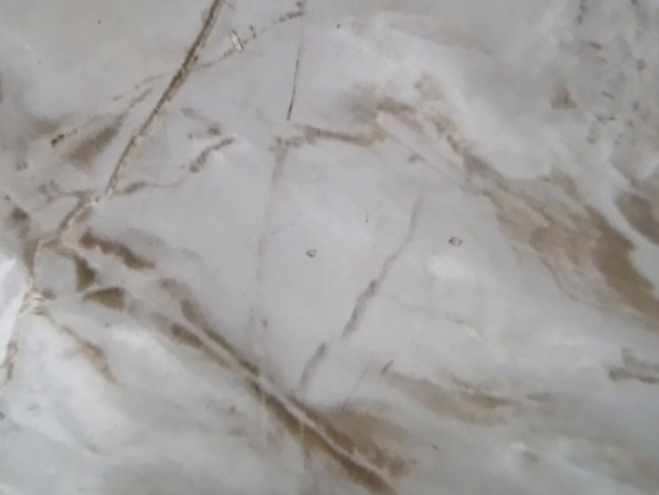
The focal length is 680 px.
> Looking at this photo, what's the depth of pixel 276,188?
Approx. 14.5 centimetres
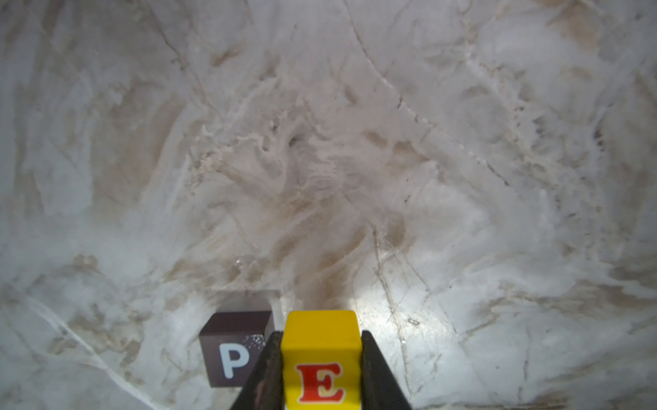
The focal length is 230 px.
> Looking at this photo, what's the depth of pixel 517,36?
Approx. 8.4 centimetres
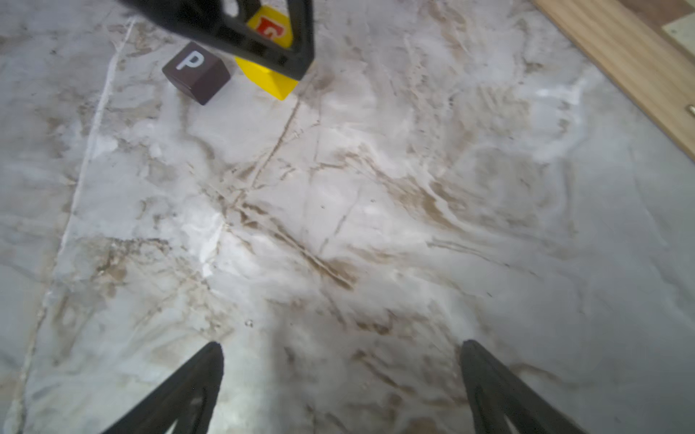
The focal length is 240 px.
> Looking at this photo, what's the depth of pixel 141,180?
Approx. 15.6 centimetres
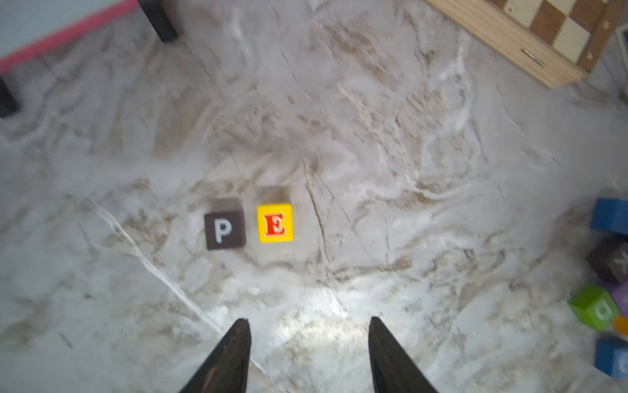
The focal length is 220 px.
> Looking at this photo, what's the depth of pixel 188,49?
Approx. 18.4 centimetres
